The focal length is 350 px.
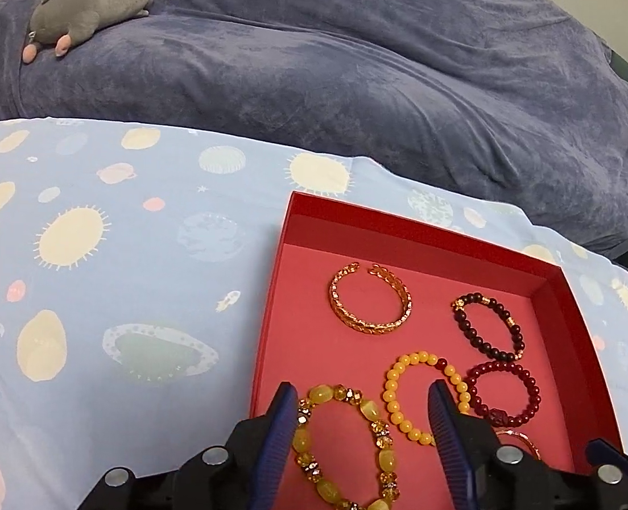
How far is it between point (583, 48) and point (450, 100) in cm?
89.2

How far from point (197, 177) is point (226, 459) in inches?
10.52

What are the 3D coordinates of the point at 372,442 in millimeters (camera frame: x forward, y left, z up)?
(174, -31, -104)

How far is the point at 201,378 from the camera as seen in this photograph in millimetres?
181

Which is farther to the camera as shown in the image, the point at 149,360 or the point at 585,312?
the point at 585,312

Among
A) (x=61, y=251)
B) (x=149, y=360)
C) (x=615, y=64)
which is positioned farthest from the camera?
(x=615, y=64)

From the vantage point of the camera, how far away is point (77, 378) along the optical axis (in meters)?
0.161

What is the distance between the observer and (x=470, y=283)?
0.903 ft

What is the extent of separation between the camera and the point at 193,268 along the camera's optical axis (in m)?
0.232

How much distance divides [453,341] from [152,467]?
0.698 feet

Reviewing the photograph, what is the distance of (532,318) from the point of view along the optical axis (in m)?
0.267

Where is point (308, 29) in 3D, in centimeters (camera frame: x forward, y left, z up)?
(90.0, 4.2, 68.1)

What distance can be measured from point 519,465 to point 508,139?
883 mm

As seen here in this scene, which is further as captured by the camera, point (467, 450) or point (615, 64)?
point (615, 64)

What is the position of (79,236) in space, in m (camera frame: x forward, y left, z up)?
(0.228, 0.183, 0.020)

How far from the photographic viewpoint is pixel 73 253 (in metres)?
0.216

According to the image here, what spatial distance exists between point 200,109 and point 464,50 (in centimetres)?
80.8

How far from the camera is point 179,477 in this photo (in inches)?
2.60

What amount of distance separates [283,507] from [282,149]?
316mm

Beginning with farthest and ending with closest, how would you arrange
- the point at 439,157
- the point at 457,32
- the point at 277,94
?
the point at 457,32
the point at 439,157
the point at 277,94

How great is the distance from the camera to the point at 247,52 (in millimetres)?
702

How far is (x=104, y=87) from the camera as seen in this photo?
64.0 cm

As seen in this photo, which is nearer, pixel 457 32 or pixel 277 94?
pixel 277 94
